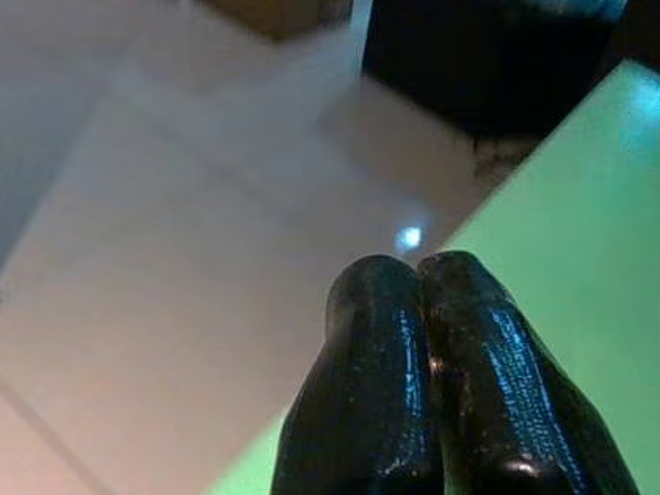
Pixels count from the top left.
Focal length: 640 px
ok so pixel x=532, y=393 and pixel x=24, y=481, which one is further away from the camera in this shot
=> Pixel x=24, y=481.
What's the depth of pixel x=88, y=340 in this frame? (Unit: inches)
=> 37.4 in.
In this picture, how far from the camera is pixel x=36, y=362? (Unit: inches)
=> 36.3 in.
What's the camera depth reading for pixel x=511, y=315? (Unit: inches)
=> 3.0 in.
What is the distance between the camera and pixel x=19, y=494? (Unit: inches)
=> 31.7 in.
